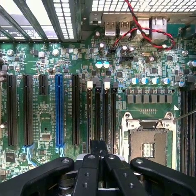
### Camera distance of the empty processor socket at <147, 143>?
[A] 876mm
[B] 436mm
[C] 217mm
[C]

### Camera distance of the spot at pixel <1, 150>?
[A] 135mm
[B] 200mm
[B]

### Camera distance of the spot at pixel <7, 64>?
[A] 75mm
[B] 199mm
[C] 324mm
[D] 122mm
[B]

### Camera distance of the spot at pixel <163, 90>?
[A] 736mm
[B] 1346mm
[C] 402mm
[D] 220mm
[D]

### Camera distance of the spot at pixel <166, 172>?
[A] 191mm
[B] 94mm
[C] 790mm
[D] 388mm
[B]

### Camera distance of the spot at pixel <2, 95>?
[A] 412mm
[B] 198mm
[B]

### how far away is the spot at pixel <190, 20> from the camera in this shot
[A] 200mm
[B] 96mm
[A]

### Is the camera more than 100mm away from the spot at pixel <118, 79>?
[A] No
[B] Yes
[B]

